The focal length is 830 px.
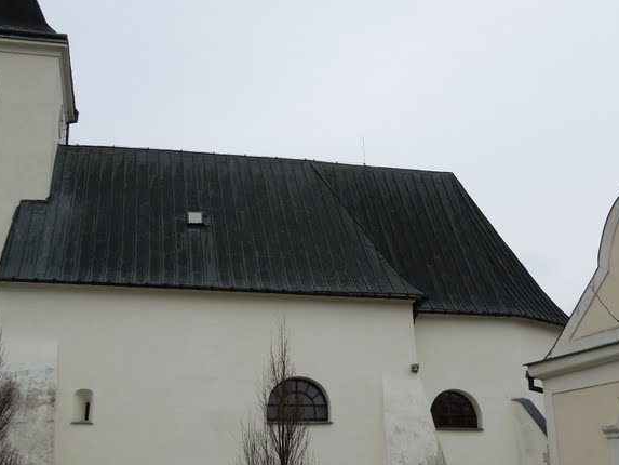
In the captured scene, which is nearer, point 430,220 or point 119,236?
point 119,236

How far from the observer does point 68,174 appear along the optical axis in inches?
958

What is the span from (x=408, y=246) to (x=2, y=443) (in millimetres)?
13512

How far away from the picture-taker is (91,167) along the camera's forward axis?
81.6ft

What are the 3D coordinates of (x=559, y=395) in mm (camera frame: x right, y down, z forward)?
(4386, 2857, 14329)

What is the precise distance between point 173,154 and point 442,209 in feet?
29.5

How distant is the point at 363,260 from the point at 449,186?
6713 millimetres

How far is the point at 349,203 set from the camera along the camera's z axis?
26.7 m

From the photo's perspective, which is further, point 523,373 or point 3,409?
point 523,373

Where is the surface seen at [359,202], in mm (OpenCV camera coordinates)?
(1630, -966, 26908)

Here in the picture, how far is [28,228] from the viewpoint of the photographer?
2197 cm

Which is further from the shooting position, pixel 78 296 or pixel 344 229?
pixel 344 229

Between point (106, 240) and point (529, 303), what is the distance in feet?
40.3

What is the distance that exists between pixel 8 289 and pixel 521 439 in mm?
13862

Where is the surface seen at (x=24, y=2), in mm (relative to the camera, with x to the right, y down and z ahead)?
(-8710, -7018, 25674)

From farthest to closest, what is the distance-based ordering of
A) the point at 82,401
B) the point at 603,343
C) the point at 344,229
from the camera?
the point at 344,229 → the point at 82,401 → the point at 603,343

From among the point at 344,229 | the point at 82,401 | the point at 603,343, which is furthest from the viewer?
the point at 344,229

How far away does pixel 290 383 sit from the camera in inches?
832

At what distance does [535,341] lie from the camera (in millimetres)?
23993

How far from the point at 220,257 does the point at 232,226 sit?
1557mm

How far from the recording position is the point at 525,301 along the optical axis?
24.3m

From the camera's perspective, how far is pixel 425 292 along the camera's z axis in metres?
23.7

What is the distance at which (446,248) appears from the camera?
2565 cm
